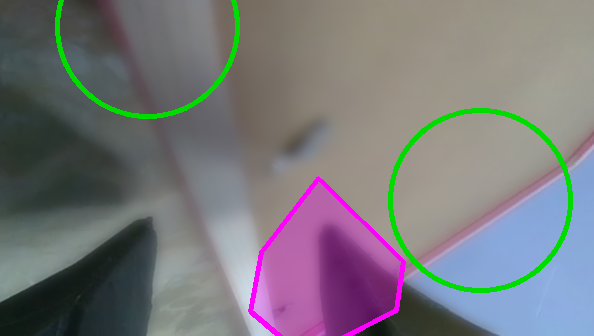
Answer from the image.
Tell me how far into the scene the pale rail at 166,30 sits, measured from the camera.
3.4in
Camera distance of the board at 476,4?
6.0in
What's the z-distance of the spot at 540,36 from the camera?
8.1in
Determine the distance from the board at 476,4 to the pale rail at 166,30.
4.0in
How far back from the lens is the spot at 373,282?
3.9in
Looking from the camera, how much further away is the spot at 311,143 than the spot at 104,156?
1.5in
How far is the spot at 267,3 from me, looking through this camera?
4.1in
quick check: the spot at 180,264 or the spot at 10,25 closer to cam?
The spot at 10,25
